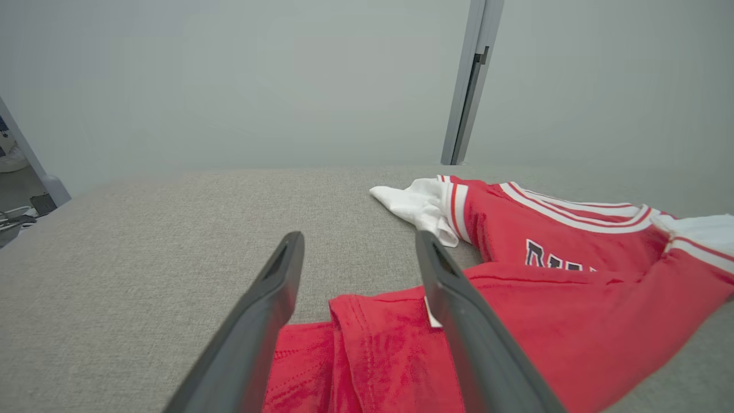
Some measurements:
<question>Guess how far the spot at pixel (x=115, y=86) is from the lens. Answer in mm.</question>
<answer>Roughly 539 millimetres from the viewpoint.</answer>
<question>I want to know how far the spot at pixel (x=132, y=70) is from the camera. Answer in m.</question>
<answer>About 0.53 metres.</answer>
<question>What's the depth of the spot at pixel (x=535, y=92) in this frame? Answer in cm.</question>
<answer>64 centimetres from the camera.</answer>
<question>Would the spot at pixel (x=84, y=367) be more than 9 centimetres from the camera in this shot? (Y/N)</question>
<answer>Y.</answer>
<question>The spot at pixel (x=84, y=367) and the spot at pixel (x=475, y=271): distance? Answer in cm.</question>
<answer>It comes to 25 centimetres.</answer>
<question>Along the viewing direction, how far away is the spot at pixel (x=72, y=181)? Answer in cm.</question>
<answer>The depth is 63 centimetres.</answer>
